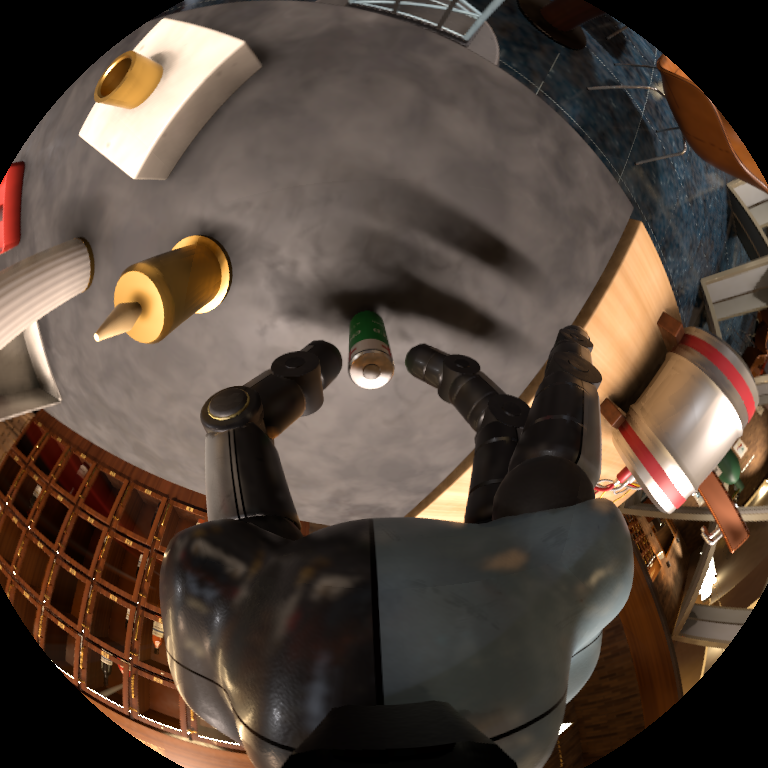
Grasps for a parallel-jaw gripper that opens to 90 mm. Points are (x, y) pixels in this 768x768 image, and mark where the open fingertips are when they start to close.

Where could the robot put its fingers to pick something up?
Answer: [[130, 256], [153, 357]]

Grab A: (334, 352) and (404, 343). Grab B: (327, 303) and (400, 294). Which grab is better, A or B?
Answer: A

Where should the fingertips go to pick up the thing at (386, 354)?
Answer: [[332, 350], [405, 342]]

